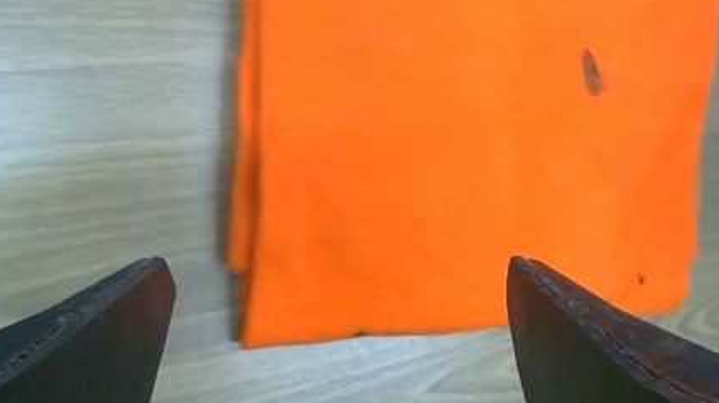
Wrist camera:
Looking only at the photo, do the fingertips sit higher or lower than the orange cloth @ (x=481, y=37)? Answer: lower
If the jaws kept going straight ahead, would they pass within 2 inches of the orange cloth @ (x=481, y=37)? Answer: no
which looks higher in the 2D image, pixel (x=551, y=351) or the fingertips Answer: the fingertips
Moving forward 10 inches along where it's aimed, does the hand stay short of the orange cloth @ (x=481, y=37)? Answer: no
